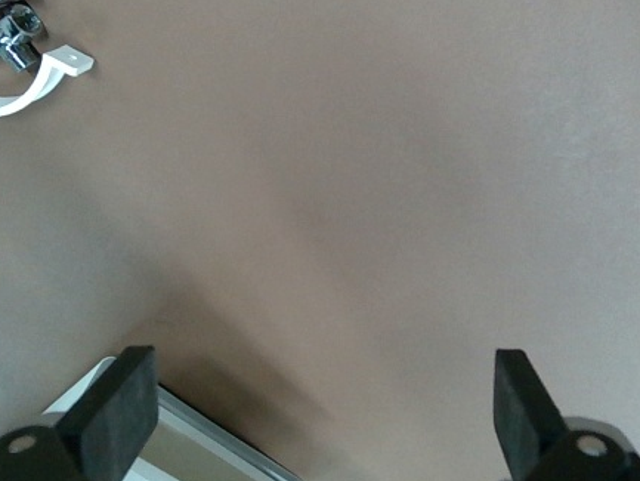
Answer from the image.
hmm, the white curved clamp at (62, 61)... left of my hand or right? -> I'd say left.
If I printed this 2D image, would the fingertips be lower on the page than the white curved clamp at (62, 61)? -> Yes.
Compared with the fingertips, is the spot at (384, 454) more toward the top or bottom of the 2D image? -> The spot at (384, 454) is nearer the bottom of the 2D image than the fingertips.
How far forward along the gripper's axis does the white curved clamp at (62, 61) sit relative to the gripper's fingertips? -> Roughly 25.5 centimetres ahead of the tips.
